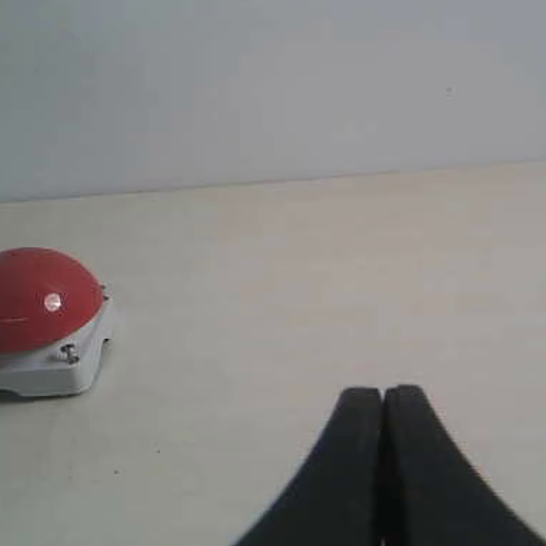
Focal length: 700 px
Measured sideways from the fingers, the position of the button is 0.204 m to the left.
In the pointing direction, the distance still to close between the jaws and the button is 0.281 m.
